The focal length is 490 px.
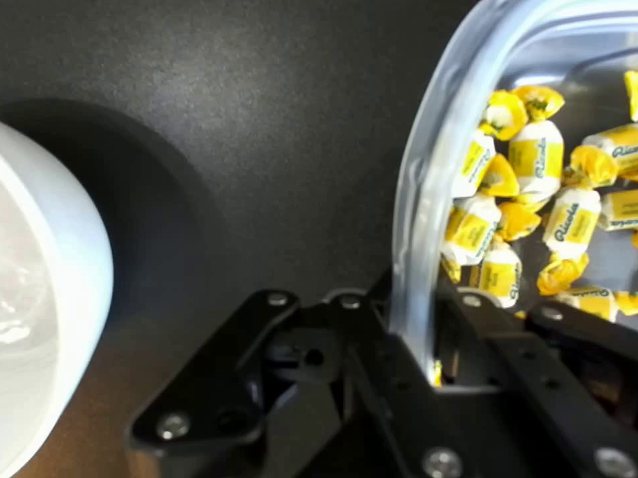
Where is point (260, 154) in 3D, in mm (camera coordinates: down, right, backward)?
(-38, -27, -221)

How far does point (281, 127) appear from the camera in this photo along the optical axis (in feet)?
0.71

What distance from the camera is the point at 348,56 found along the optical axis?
209 millimetres

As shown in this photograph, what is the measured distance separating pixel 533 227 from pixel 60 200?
6.91 inches

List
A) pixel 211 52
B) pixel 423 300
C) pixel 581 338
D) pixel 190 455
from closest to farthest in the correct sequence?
pixel 190 455 → pixel 581 338 → pixel 423 300 → pixel 211 52

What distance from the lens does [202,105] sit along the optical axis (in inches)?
8.63

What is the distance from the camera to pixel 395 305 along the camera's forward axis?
133mm

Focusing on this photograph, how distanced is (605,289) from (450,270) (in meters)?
0.07

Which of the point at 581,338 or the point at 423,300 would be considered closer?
the point at 581,338

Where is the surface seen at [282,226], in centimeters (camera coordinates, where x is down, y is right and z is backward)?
(-0.6, -1.7, -22.7)

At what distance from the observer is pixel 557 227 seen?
0.19 m

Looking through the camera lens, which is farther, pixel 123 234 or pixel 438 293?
pixel 123 234

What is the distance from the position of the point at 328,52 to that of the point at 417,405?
168mm

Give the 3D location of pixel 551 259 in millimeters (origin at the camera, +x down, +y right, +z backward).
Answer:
(9, 97, -201)

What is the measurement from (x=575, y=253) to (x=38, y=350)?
0.776 feet

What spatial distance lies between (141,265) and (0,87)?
4.07 inches

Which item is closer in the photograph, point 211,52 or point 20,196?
point 20,196

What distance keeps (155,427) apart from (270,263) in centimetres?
14.8

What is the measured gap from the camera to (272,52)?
211 millimetres

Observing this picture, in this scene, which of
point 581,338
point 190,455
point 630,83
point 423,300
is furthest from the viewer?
point 630,83

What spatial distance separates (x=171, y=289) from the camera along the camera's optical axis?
239mm

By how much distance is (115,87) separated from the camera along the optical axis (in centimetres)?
22.2

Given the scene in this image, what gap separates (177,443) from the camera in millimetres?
81
